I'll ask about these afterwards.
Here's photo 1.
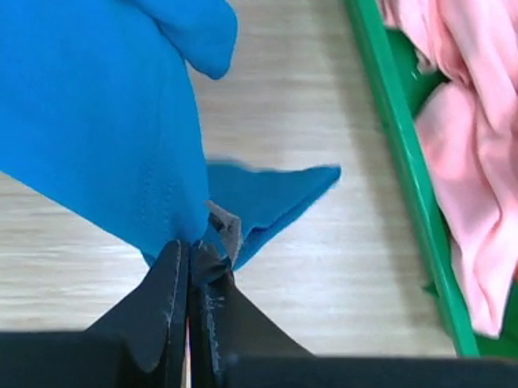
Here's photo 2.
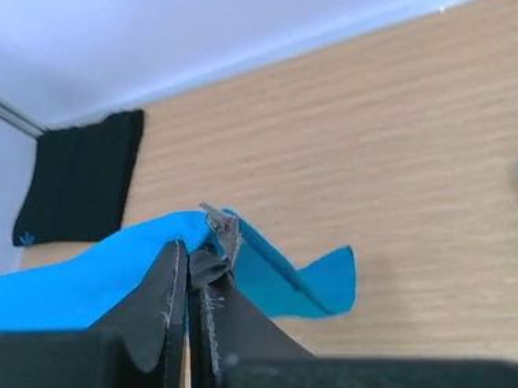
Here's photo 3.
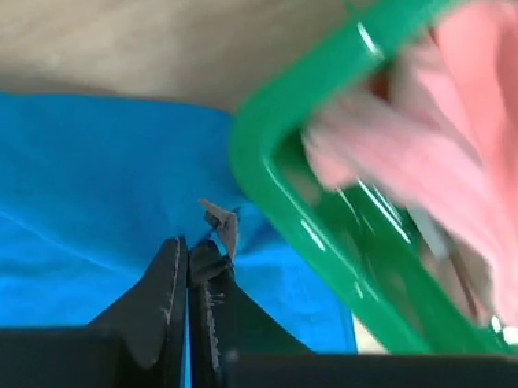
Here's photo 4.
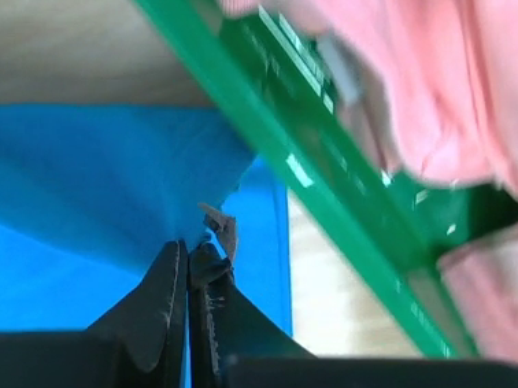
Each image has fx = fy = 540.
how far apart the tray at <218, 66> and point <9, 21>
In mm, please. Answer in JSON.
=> {"answer_mm": 107}
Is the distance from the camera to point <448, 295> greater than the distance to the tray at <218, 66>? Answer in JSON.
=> {"answer": true}
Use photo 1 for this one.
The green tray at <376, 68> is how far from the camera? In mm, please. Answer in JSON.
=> {"answer_mm": 348}
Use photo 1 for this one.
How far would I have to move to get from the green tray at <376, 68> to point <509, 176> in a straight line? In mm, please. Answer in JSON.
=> {"answer_mm": 108}
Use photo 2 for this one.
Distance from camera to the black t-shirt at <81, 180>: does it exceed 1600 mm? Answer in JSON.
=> {"answer": false}
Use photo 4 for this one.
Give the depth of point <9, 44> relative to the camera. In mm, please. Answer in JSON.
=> {"answer_mm": 204}
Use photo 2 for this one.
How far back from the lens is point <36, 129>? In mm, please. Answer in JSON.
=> {"answer_mm": 1090}
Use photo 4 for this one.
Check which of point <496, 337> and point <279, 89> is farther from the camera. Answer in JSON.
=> {"answer": "point <496, 337>"}
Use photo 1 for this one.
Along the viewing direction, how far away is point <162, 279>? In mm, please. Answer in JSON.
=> {"answer_mm": 110}
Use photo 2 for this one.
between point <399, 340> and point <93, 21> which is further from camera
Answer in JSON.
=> {"answer": "point <93, 21>"}
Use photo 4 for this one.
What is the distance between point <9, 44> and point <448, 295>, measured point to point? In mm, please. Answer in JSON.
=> {"answer_mm": 209}
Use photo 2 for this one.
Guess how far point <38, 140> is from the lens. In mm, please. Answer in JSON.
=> {"answer_mm": 1046}
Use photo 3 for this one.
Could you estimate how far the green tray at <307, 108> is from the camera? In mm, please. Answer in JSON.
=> {"answer_mm": 135}
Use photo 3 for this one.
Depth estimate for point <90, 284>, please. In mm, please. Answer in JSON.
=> {"answer_mm": 237}
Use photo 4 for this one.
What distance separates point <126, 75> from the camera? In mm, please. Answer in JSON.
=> {"answer_mm": 211}
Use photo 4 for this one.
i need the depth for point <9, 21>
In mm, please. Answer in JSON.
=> {"answer_mm": 199}
